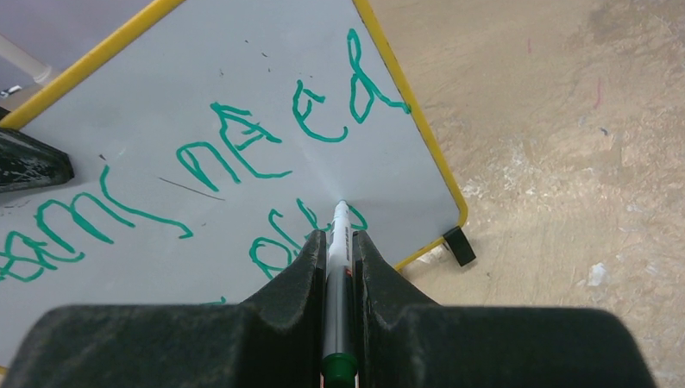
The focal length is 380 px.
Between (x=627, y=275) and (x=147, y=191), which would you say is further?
(x=627, y=275)

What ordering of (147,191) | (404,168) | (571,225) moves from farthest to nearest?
1. (571,225)
2. (404,168)
3. (147,191)

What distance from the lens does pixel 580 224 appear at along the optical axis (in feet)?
0.827

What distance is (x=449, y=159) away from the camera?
0.309m

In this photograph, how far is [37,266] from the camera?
0.619ft

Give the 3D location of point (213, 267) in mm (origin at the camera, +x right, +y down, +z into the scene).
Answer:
(-77, 44, 222)

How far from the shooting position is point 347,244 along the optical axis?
13.1 centimetres

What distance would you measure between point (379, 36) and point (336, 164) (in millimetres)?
68

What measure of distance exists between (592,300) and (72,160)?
0.296 metres

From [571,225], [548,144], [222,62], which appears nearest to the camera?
[222,62]

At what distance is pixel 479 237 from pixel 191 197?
0.198 meters

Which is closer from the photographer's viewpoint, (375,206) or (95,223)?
(95,223)

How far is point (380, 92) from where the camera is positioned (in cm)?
18.7

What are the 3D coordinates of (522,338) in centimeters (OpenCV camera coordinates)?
(1.6, 1.2, 3.2)

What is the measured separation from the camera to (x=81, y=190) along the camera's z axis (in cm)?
17.4

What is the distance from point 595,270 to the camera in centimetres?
23.7

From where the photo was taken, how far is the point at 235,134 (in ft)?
0.589

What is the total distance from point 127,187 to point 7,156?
4.5 cm

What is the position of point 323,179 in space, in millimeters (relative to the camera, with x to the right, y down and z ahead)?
(-11, -8, 208)

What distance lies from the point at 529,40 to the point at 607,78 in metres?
0.073

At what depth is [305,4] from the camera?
0.509ft

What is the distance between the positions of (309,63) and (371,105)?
0.038m

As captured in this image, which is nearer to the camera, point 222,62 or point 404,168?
point 222,62
